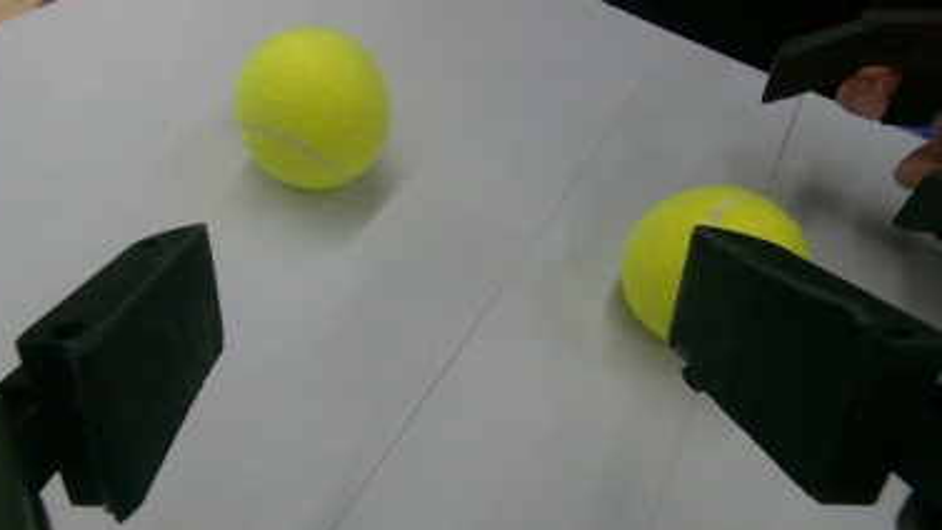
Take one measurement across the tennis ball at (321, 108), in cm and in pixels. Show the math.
Real size ≈ 6.2 cm
Endpoints: (236, 108), (388, 108)
Apparent size = 388 - 236 = 152 px
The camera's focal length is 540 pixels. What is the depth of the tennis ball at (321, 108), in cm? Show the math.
Depth = focal length × real size / apparent size = 540 × 6.2 / 152 = 22.0 cm
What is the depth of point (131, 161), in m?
0.250
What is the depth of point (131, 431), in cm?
7.1
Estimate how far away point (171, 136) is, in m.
0.262
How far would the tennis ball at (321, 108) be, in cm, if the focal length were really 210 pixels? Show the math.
Depth = focal length × real size / apparent size = 210 × 6.2 / 152 = 8.6 cm
